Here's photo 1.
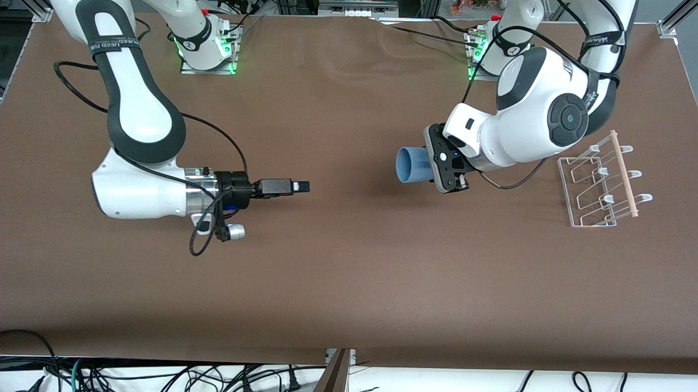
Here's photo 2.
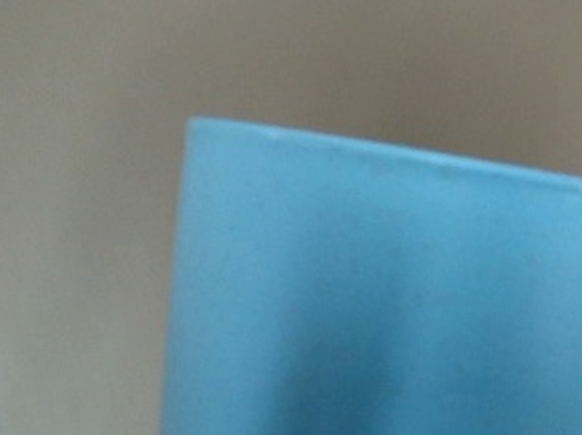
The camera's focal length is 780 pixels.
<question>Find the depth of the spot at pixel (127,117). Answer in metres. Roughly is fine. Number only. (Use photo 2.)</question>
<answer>0.45</answer>
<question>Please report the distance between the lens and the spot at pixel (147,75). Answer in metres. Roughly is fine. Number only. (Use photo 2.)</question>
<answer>0.46</answer>
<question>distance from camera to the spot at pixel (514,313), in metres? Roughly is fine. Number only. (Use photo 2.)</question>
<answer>0.09</answer>
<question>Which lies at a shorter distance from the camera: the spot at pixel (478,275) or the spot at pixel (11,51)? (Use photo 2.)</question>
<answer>spot at pixel (478,275)</answer>
